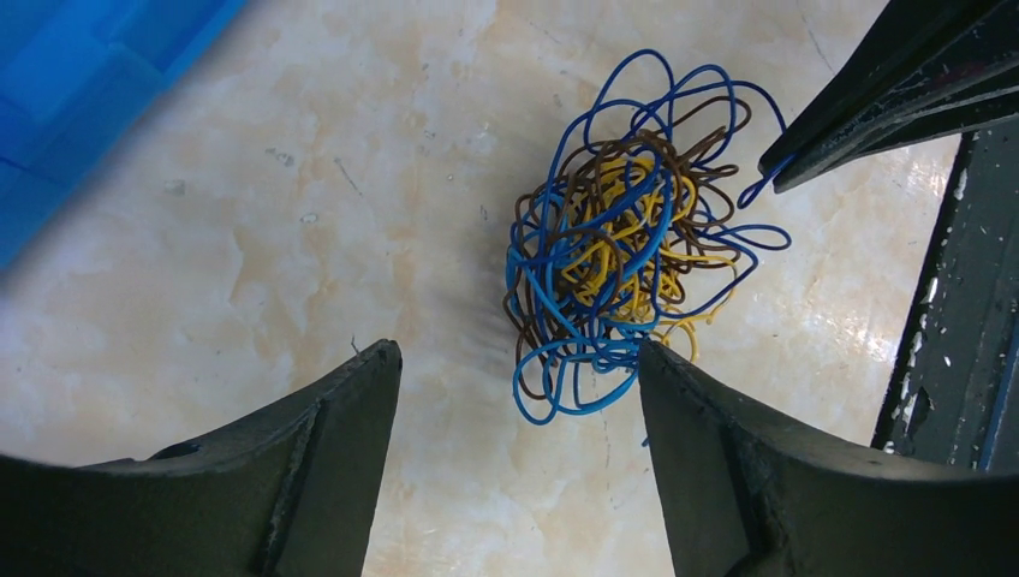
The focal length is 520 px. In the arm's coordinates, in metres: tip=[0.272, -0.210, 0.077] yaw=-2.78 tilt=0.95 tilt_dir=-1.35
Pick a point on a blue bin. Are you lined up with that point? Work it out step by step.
Blue bin: pixel (94, 53)
Where the gripper would land if it went straight down: (487, 346)
Offset right in the image ≈ -0.114 m
Offset up in the image ≈ 0.080 m
Image right, in the arm's axes = (cos(yaw), sin(yaw)) = (cos(-2.78), sin(-2.78)) = (-0.935, -0.354)
Image up, in the arm's axes = (-sin(yaw), cos(yaw)) = (0.354, -0.935)
Move = offset right * image right + offset up * image up = -0.114 * (-0.935, -0.354) + 0.080 * (0.354, -0.935) = (0.135, -0.034) m
Target = tip + move = (0.272, -0.210) + (0.135, -0.034) = (0.407, -0.244) m
Distance to move = sqrt(0.135^2 + (-0.034)^2) = 0.139 m
Lined up (within 0.02 m)? 0.139 >= 0.02, so no
